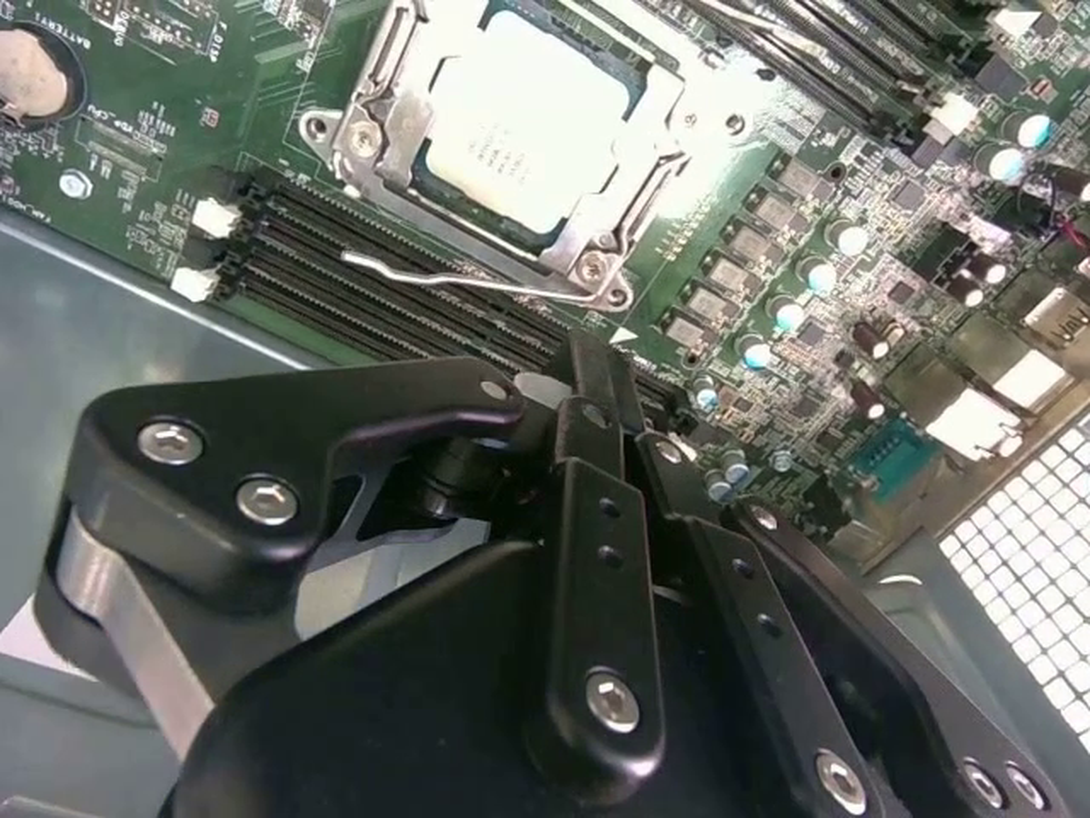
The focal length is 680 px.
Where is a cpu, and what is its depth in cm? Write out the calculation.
Pixel: (540, 116)
Endpoints: (441, 72), (607, 177)
Size in the image = √((607 - 441)² + (177 - 72)²) = 196 px
Actual size ≈ 4.9 cm
Depth = focal length · actual size / size in the image = 680 · 4.9 / 196 = 17.0 cm
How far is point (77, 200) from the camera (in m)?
0.188
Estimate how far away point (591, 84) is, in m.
0.167
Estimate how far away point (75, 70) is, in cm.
17.0
